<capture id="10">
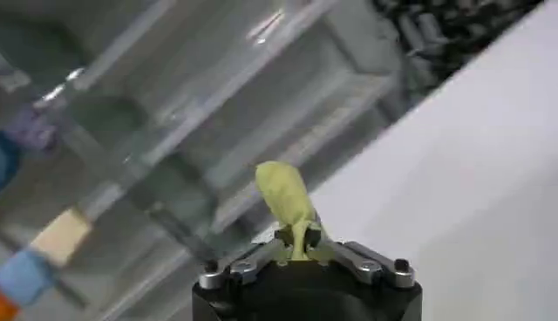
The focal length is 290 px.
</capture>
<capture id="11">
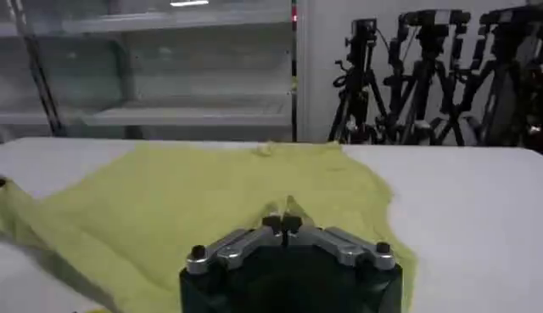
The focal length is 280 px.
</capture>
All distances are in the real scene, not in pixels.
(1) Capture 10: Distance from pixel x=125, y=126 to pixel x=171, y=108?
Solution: 0.22 m
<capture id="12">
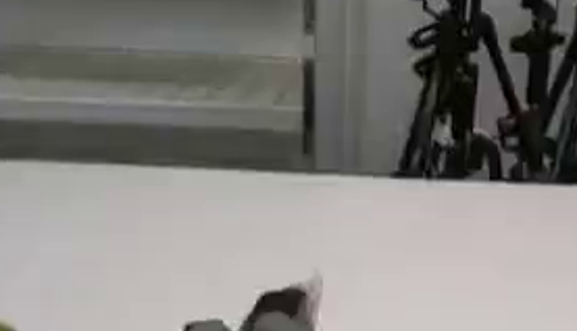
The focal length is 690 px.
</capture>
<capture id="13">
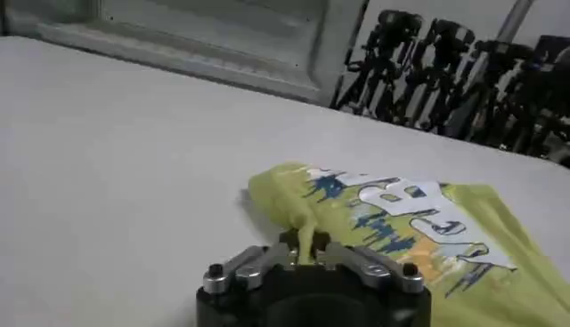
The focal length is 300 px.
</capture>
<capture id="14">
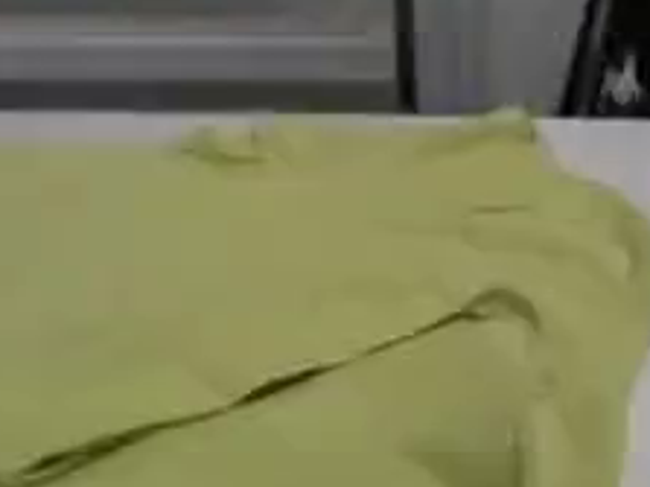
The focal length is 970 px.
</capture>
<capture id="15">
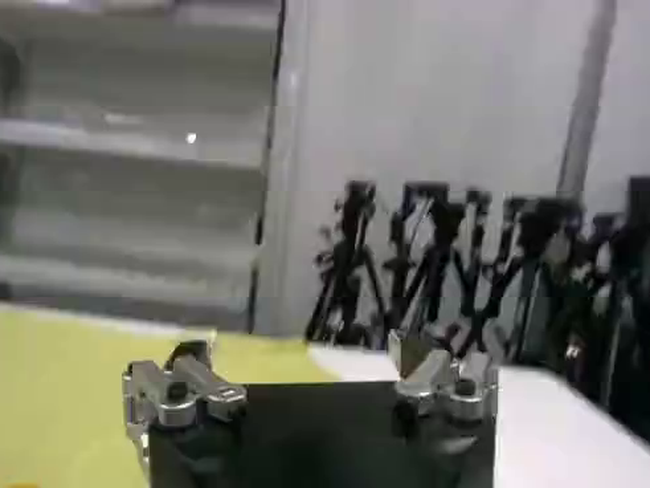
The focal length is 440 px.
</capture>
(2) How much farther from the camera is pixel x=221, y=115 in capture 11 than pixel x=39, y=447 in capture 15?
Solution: 0.85 m
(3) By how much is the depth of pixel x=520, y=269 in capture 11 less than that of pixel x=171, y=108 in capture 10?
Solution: 1.10 m
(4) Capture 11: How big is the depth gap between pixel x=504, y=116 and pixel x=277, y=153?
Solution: 0.48 m
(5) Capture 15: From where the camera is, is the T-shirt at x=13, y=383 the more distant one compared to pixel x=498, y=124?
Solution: no
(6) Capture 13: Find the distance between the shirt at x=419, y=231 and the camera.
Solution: 0.25 m
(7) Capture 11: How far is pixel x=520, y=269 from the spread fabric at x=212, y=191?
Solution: 0.38 m
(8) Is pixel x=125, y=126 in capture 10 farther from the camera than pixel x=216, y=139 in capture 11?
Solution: no
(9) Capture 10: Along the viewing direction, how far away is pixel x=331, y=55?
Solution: 1.37 m
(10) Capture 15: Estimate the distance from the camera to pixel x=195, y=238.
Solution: 1.15 m
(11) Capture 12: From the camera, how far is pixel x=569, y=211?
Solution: 0.60 m
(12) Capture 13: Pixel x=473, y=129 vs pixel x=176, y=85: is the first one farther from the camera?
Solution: yes
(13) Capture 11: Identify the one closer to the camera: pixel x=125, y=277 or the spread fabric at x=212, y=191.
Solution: pixel x=125, y=277
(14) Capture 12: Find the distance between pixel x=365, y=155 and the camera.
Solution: 1.69 m
